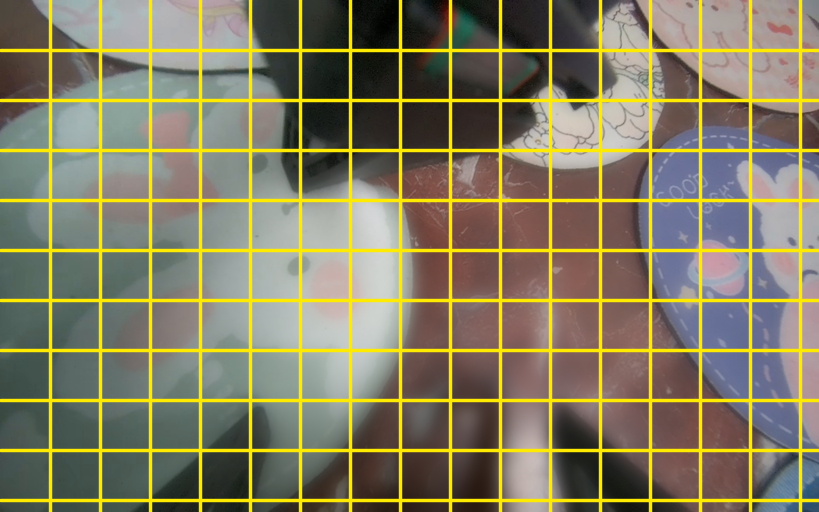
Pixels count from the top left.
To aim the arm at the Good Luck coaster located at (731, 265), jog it 17.1 cm right and 1.5 cm up.
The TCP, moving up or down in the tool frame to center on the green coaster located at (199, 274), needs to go 3.3 cm up.
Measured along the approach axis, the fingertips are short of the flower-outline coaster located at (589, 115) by 12.3 cm.
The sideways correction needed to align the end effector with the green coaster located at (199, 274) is 8.0 cm left.
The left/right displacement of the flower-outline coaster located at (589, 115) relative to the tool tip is 10.7 cm right.
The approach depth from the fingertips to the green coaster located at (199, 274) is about 3.2 cm.
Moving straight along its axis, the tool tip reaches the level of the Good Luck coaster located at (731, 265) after 7.0 cm.
